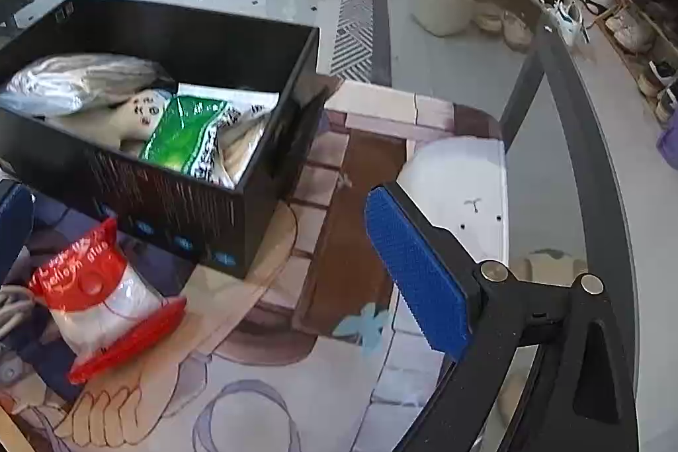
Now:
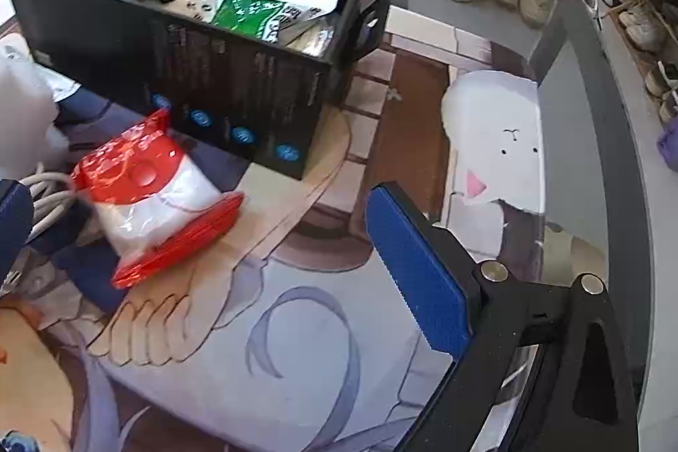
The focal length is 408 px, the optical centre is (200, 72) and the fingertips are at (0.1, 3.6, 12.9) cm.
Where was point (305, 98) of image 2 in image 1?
[227, 217]
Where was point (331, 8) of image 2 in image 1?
[272, 104]
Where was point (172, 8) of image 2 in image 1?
[119, 116]
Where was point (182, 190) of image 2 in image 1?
[125, 299]
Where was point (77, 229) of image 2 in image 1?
[41, 328]
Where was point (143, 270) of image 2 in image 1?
[94, 369]
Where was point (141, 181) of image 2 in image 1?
[89, 290]
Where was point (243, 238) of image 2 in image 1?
[188, 337]
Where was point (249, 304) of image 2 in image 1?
[194, 396]
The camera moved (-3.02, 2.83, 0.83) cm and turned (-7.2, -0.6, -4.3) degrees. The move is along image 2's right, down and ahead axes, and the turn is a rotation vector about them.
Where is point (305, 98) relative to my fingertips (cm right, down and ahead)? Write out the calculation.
Match in image 1: (227, 217)
Lens distortion: small
Corrected for the turn = (227, 217) rotated by (7.2, 0.6, 4.3) degrees = (222, 163)
Shift in x = 222 − 305 = -83 px
Pixels from centre = 222 − 200 = 22 px
Depth = (focal length × move right − pixels from centre × move ahead) ÷ shift = (408 × (-3.02) − 22 × 0.83) ÷ (-83) = (-1232.16 − 18.26) ÷ (-83) = -1250.42 ÷ (-83) = 15.1 cm
Right of the camera = (x − centre x) × depth ÷ focal length = (305 − 200) × 15.1 ÷ 408 = 3.9 cm
Down from the camera = (y − centre y) × depth ÷ focal length = (98 − 72) × 15.1 ÷ 408 = 1.0 cm
From the fingertips = (right, down, depth) − fingertips = (3.9, 1.0, 15.1) − (0.1, 3.6, 12.9) = (3.8, -2.6, 2.2) cm
Is that point where the fingertips would close? no
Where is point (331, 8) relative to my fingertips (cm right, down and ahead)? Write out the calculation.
Match in image 1: (272, 104)
Lens distortion: too large to triangulate
Depth ≈ 21.5 cm
Right of the camera ≈ 7.2 cm
Down from the camera ≈ -3.6 cm
From the fingertips = (right, down, depth) − fingertips = (7.2, -3.6, 21.5) − (0.1, 3.6, 12.9) = (7.1, -7.2, 8.6) cm
Is that point where the fingertips would close? no
